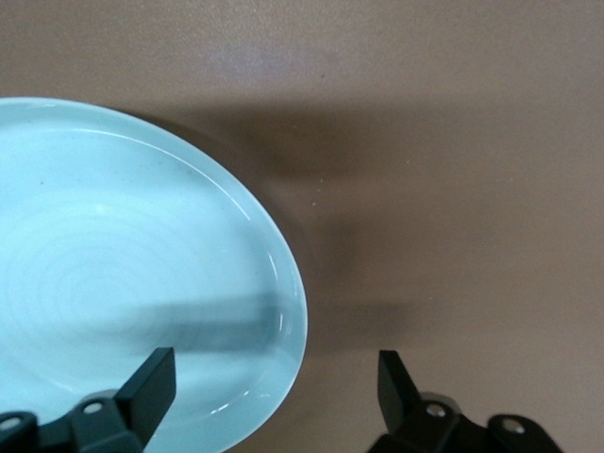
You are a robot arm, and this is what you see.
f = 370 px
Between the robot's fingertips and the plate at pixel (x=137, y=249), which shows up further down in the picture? the robot's fingertips
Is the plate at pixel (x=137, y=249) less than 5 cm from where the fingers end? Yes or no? no
